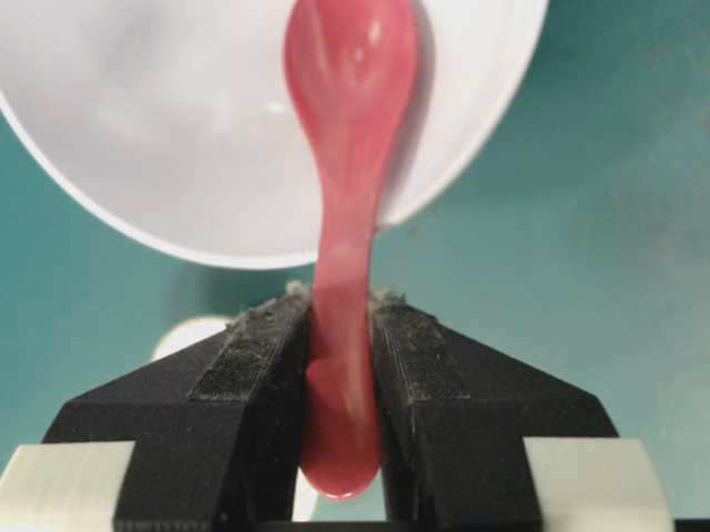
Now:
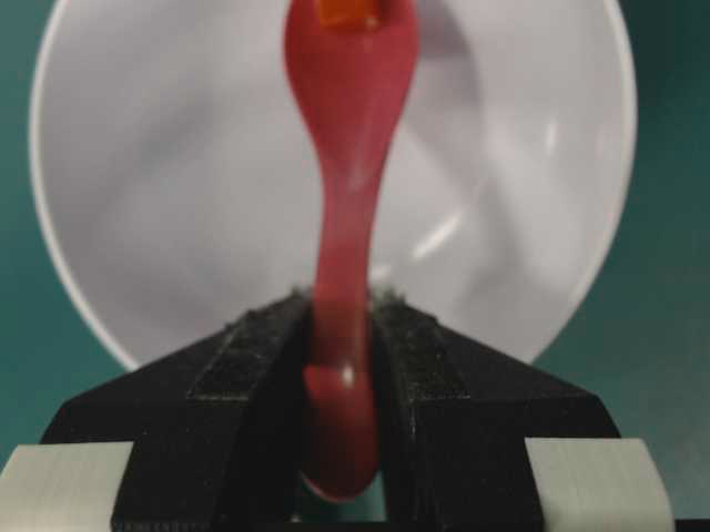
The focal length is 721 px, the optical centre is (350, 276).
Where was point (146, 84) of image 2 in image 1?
out of view
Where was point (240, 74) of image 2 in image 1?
out of view
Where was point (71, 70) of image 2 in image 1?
out of view
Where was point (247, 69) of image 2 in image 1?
out of view
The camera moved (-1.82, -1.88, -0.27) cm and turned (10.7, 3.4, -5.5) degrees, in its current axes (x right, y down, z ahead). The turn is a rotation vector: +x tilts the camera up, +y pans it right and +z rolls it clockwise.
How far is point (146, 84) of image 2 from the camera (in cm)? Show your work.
Same point in image 1: out of view, so can't triangulate
Estimated depth ≈ 21.7 cm
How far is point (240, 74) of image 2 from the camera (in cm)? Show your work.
Same point in image 1: out of view, so can't triangulate
Estimated depth ≈ 23.5 cm
